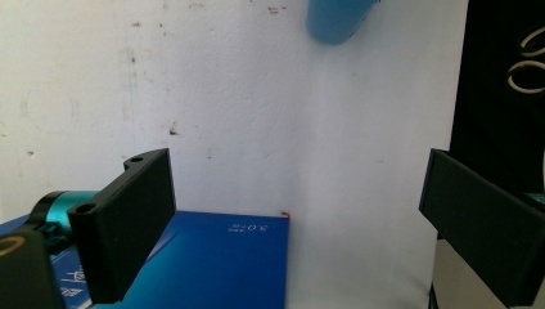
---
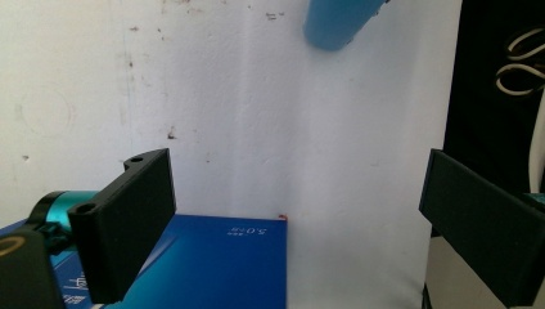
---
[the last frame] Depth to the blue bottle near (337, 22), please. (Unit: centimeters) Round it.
about 18 centimetres

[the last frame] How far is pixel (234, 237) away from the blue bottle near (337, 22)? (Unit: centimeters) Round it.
about 18 centimetres

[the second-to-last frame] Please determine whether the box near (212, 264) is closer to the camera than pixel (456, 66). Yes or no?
yes

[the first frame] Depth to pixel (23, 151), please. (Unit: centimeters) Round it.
about 29 centimetres

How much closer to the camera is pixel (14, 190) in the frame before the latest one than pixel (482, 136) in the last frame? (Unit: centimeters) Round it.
5 centimetres

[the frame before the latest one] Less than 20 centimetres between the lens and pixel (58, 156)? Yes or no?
no

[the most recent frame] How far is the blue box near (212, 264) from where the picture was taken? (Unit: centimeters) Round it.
about 20 centimetres

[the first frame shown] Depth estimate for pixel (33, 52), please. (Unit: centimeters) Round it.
about 27 centimetres

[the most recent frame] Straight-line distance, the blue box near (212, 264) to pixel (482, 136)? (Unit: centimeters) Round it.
about 35 centimetres

